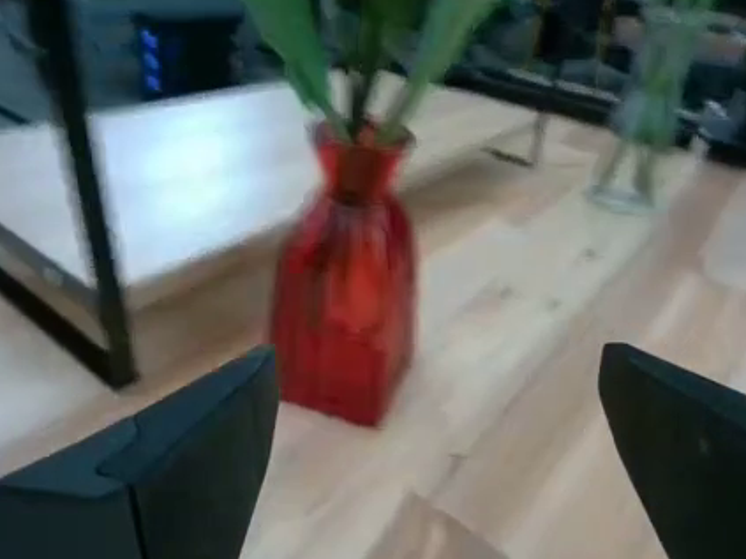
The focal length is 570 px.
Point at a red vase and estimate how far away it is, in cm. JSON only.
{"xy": [343, 313], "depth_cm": 20.8}
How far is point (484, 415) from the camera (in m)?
0.240
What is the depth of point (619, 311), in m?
0.322
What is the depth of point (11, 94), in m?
2.946
